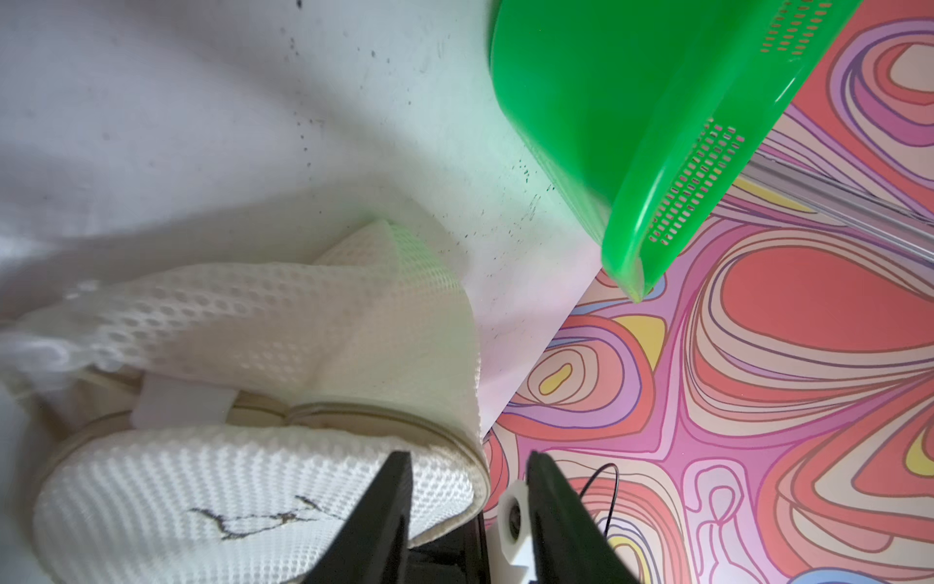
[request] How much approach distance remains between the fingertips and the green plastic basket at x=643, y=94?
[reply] 38 millimetres
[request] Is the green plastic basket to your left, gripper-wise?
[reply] no
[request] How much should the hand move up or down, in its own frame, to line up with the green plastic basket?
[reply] 92 millimetres up
